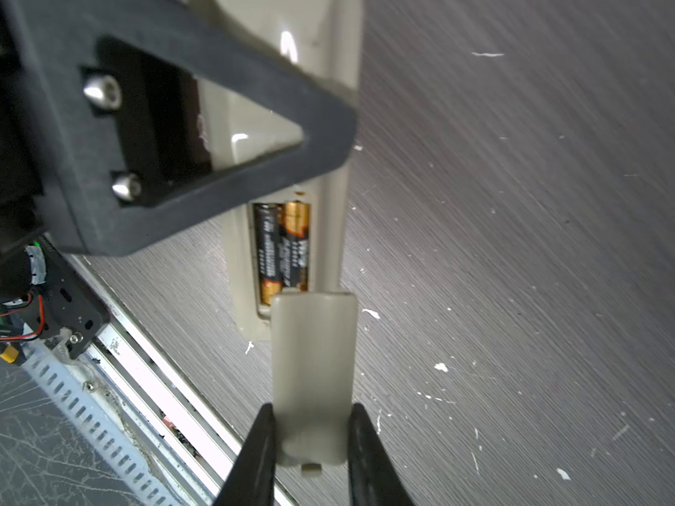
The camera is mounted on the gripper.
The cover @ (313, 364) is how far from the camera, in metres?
Maybe 0.080 m.
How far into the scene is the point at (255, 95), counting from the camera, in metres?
About 0.071 m.
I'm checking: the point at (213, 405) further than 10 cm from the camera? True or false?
True
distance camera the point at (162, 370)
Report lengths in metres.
Depth: 0.268 m.
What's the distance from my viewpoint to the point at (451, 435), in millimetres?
About 266 mm.
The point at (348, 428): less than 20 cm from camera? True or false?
True
